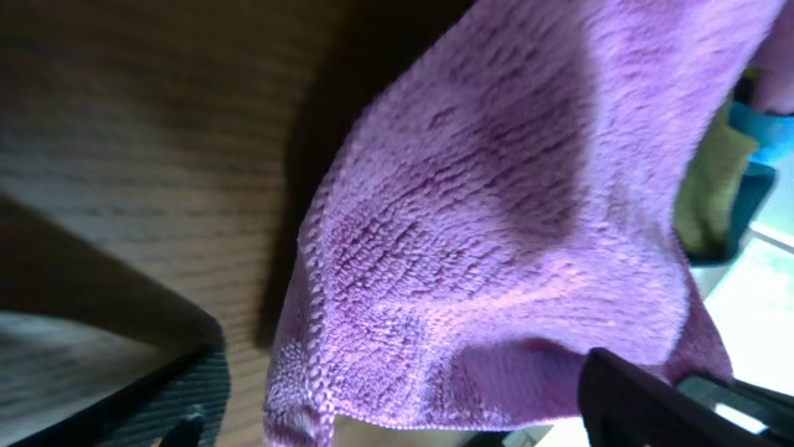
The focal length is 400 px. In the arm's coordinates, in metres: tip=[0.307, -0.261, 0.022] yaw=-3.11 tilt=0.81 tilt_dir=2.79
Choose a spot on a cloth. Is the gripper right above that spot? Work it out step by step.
Cloth: at (491, 261)
Where the gripper would land: (349, 323)
Gap right in the image ≈ 0.035 m
Gap up in the image ≈ 0.010 m
Image right, in the arm's axes = (cos(yaw), sin(yaw)) = (cos(-3.11), sin(-3.11)) = (-1.000, -0.032)
Image up, in the arm's axes = (-sin(yaw), cos(yaw)) = (0.032, -1.000)
Move = gap right × image right + gap up × image up = 0.035 × (-1.000, -0.032) + 0.010 × (0.032, -1.000) = (-0.035, -0.011) m
Target = tip + move = (0.307, -0.261) + (-0.035, -0.011) = (0.272, -0.272) m
Length of the move = √((-0.035)² + (-0.011)²) = 0.037 m
Lined up (within 0.02 m)? 0.037 ≥ 0.02, so no
